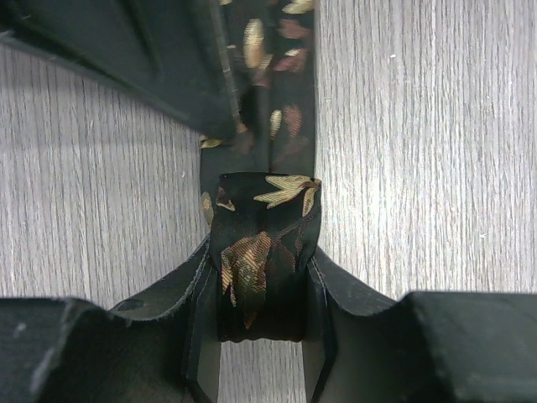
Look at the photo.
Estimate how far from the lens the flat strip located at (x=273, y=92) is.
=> The photo places the flat strip located at (x=273, y=92) at a depth of 140 mm.
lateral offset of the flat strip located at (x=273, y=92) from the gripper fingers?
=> The lateral move that lines the hand up with the flat strip located at (x=273, y=92) is 5 mm right.
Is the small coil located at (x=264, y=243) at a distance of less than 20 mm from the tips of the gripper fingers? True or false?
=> False.
